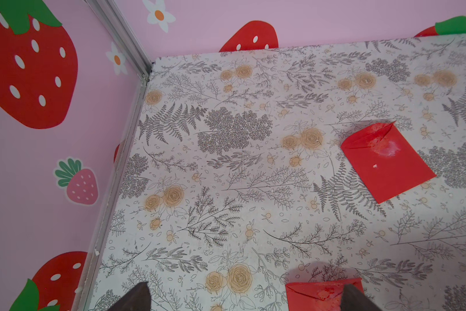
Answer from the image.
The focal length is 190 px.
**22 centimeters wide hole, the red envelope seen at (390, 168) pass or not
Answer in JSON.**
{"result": true}

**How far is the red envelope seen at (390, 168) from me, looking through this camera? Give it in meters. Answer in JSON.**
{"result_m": 0.316}

